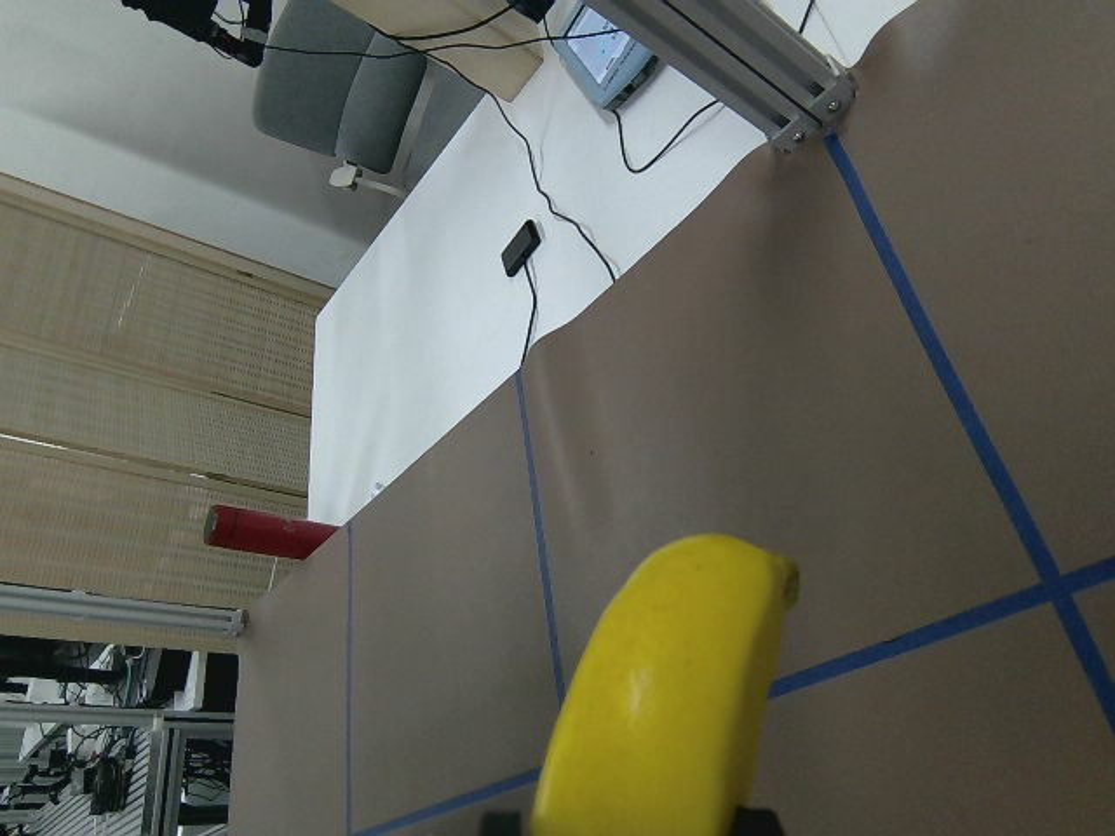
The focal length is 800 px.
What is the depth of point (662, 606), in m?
0.161
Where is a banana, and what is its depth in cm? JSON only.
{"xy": [652, 753], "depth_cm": 14.1}
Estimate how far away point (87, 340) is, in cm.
203.4
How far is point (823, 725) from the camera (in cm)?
49.1
